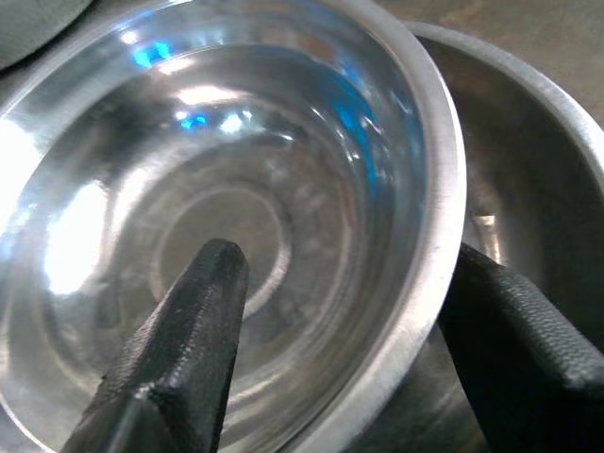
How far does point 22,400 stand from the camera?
110 millimetres

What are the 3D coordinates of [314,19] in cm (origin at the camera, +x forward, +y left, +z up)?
(11.8, -0.4, 6.2)

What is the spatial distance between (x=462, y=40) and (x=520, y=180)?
5.6cm

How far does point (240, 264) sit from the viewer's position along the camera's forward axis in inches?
3.61

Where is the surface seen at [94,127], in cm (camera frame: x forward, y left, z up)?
(14.6, 7.9, 3.6)

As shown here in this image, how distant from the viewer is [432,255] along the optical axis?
6.8cm

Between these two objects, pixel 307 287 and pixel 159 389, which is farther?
pixel 307 287

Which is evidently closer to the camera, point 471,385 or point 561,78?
point 471,385

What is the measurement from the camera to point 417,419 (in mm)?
94

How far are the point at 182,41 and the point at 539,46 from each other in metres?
0.13

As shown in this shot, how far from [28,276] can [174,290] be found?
0.307 ft

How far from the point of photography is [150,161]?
156 millimetres

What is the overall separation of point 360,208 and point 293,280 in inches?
1.28

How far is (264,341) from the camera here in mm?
116

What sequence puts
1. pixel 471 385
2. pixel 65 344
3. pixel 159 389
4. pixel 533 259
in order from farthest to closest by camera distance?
1. pixel 65 344
2. pixel 533 259
3. pixel 471 385
4. pixel 159 389

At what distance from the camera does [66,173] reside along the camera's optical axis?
146 millimetres

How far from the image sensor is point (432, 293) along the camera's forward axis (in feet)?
0.22

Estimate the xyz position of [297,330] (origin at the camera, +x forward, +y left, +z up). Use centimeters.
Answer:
(11.5, 0.1, -3.3)

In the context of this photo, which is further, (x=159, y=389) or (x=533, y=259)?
(x=533, y=259)

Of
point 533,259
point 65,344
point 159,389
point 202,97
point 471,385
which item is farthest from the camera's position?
point 202,97

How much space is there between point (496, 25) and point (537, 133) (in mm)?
77

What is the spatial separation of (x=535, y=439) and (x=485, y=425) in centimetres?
1.2

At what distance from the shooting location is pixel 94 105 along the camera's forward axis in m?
0.14
